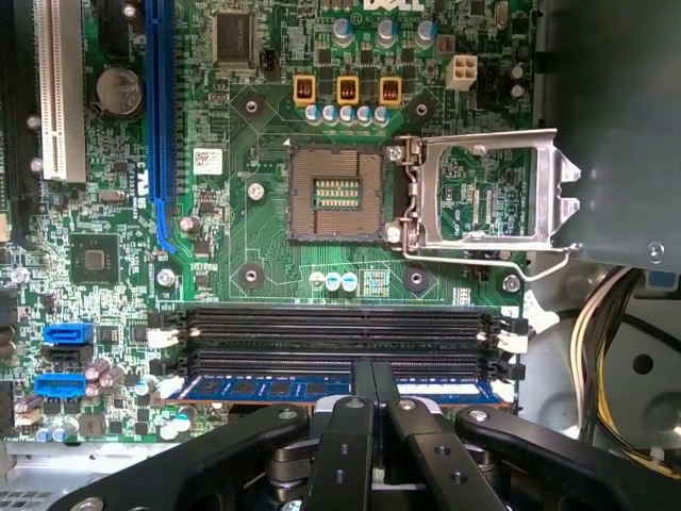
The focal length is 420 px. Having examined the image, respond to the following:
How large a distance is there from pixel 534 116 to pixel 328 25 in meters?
0.10

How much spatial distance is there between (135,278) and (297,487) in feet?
0.42

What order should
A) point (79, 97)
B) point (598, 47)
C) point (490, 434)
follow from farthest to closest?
point (79, 97), point (598, 47), point (490, 434)

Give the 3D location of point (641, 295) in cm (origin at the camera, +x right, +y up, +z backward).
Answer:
(14.5, -1.7, -20.1)

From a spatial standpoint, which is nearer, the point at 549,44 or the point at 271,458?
the point at 271,458

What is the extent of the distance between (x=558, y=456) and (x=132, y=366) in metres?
0.18

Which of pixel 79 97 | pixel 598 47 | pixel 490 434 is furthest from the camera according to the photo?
pixel 79 97

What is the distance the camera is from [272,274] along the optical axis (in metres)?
0.19

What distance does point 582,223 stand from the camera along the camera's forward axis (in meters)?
0.16

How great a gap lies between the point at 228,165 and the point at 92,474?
0.17 meters

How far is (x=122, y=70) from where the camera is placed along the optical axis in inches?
7.02

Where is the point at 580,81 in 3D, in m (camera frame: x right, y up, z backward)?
(0.095, 0.071, -0.166)

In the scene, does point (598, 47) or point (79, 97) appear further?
point (79, 97)

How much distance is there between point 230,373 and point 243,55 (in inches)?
5.49

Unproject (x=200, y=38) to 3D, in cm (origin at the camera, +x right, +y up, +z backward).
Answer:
(-6.2, 9.7, -18.3)

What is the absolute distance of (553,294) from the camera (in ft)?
0.66

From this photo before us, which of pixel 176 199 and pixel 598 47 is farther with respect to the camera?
pixel 176 199

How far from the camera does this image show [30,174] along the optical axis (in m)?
0.18

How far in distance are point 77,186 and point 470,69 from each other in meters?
0.18

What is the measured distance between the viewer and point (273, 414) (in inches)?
4.40

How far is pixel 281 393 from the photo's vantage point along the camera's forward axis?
175 mm

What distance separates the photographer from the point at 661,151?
123mm

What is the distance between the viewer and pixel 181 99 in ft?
0.61
